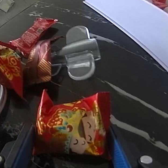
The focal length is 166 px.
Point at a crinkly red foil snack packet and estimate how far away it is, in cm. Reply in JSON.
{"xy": [74, 126], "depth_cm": 10.5}
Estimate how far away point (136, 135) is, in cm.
12.1
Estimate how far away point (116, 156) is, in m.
0.091
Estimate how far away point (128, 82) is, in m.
0.151
